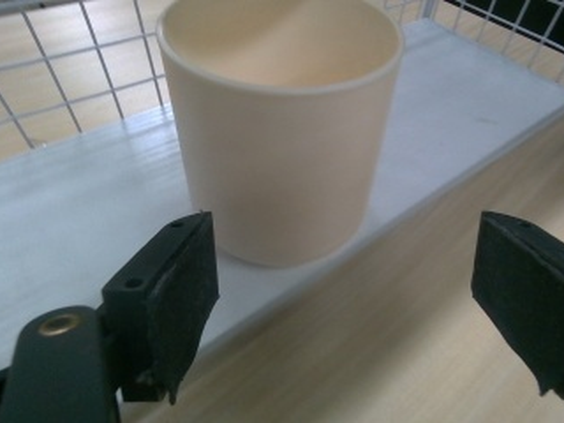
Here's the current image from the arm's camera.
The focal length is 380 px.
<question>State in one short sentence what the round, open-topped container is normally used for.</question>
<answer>An open-topped container like this is normally used for holding things.</answer>
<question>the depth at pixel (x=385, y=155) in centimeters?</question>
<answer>22.1 cm</answer>
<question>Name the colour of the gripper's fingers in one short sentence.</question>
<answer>The gripper's fingers are black.</answer>
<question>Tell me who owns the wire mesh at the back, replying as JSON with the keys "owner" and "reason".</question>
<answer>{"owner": null, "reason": "The photo doesn't show who owns the wire mesh, so I can't tell."}</answer>
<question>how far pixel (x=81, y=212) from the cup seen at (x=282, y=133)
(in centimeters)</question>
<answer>12.3 cm</answer>
